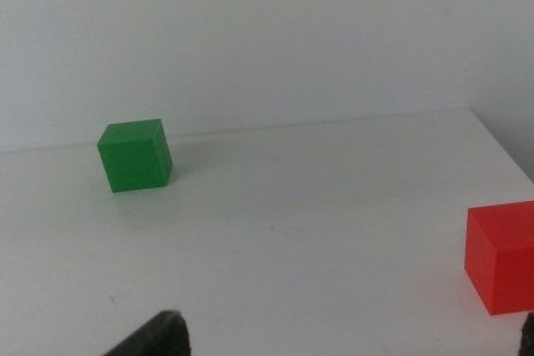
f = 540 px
Query: If this shot were displayed mirrored, like a selfie preview, is the red cube at (520, 256) on the right or left of the green cube at (135, 155)?
A. left B. right
Result: A.
Query: From the camera's view, which way would the green cube at (135, 155) have to be slid to move it away from the gripper, right or left?
A. left B. right
Result: A.
Query: In a depth map from this camera where larger values mean farther, would the red cube at (520, 256) have a larger value than the green cube at (135, 155)?
A. yes B. no
Result: B.
Query: Would the green cube at (135, 155) need a longer hook than the red cube at (520, 256) to pull it in to the camera?
A. yes B. no
Result: A.
